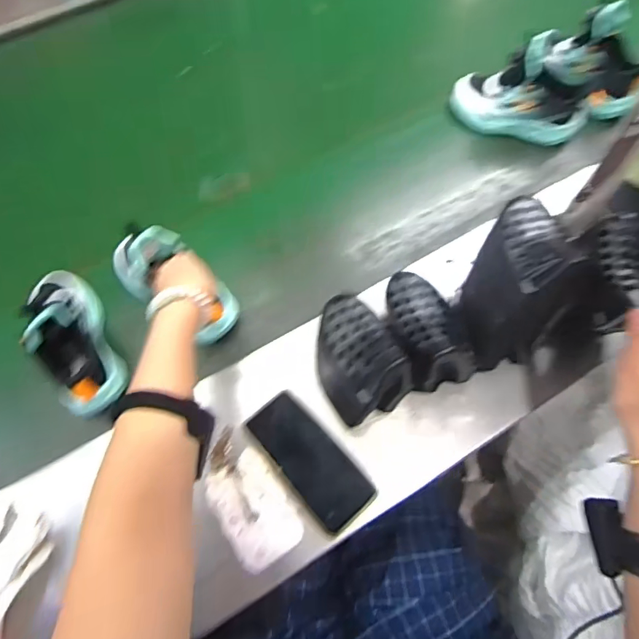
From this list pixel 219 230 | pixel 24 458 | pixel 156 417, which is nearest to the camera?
pixel 156 417

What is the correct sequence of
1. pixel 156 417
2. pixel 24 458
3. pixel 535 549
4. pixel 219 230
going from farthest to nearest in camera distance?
pixel 219 230 → pixel 535 549 → pixel 24 458 → pixel 156 417

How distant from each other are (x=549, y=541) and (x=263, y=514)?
1.396ft

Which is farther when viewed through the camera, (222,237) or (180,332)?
(222,237)

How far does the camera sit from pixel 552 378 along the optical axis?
560mm

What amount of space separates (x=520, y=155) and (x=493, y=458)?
544mm

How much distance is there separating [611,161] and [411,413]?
336 mm

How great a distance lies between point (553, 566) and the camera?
2.061 ft

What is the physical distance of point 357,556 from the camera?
0.573m

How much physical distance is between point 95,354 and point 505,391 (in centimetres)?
49.4

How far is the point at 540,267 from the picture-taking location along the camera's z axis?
447mm

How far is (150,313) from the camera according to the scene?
1.506 feet

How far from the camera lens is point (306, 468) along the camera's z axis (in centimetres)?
50.9

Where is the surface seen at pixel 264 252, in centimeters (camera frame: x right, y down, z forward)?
(-12.5, -15.2, 104.3)

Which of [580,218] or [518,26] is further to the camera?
[518,26]

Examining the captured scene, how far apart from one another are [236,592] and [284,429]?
0.172 m

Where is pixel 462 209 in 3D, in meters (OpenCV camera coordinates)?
(0.213, -0.163, 0.679)

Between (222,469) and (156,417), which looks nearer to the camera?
(156,417)

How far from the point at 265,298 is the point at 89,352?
55.4cm

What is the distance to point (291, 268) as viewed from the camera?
105.8cm

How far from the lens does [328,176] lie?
0.993 m

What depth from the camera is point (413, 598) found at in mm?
538

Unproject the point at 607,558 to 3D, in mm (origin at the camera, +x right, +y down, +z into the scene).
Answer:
(282, 234, 447)
